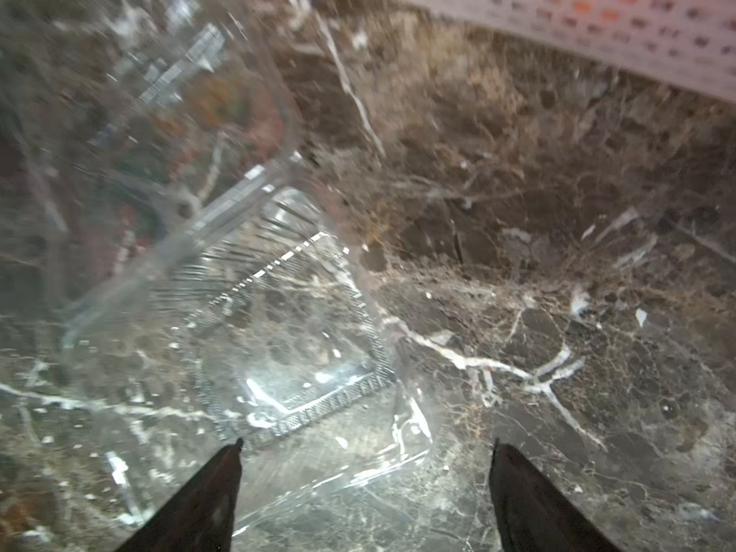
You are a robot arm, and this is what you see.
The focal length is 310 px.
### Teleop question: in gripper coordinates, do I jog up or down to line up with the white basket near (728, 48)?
It's up.

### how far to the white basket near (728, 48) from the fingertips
Close to 9.0in.

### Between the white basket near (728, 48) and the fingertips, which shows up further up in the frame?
In the frame, the white basket near (728, 48) appears further up.

